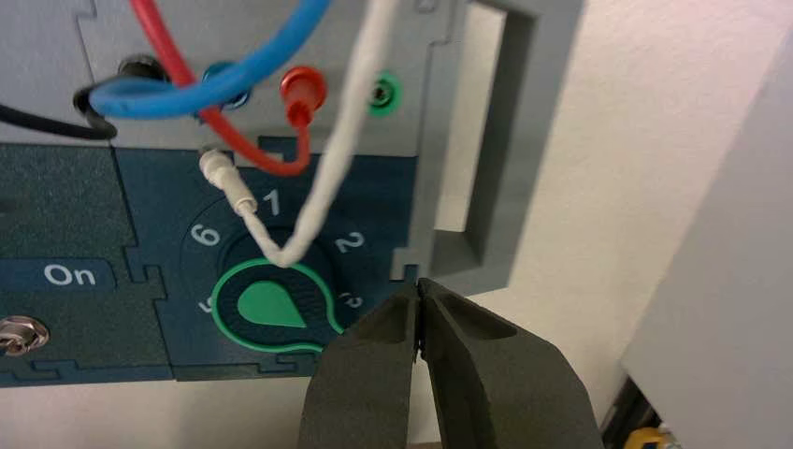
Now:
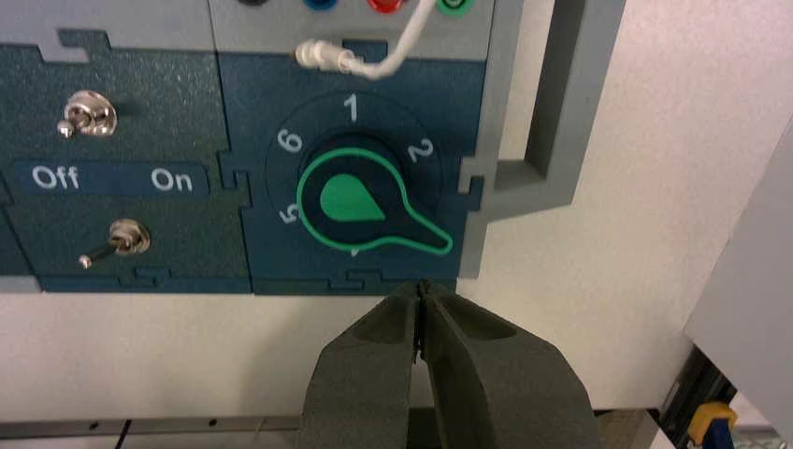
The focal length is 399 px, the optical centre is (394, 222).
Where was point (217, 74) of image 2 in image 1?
[115, 169]
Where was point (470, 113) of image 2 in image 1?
[402, 206]
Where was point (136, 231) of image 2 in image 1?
[30, 328]
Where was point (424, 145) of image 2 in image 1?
[353, 237]
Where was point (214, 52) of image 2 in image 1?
[110, 148]
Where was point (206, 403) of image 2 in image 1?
out of view
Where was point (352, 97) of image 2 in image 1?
[273, 193]
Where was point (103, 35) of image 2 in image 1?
out of view
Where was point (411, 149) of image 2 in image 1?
[340, 241]
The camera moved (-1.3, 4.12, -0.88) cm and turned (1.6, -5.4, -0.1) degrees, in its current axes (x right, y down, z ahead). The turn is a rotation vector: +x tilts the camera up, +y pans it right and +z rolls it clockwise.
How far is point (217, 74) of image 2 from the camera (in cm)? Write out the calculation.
In image 1: (115, 169)
Lens distortion: small
With the camera's turn undone = (115, 169) rotated by (-1.6, 5.4, 0.1) degrees = (169, 183)
Shift in y = 183 - 74 = 109 px
Pixels from centre = 183 - 222 = -39 px
Depth = (focal length * move down - pixels from centre * move ahead) / shift = (399 * 4.12 - (-39) * (-0.88)) / 109 = (1643.88 - 34.32) / 109 = 1609.56 / 109 = 14.8 cm
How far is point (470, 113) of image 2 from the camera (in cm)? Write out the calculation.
In image 1: (402, 206)
Lens distortion: small
With the camera's turn undone = (402, 206) rotated by (-1.6, 5.4, 0.1) degrees = (440, 217)
Shift in y = 217 - 113 = 104 px
Pixels from centre = 217 - 222 = -5 px
Depth = (focal length * move down - pixels from centre * move ahead) / shift = (399 * 4.12 - (-5) * (-0.88)) / 104 = (1643.88 - 4.4) / 104 = 1639.48 / 104 = 15.8 cm
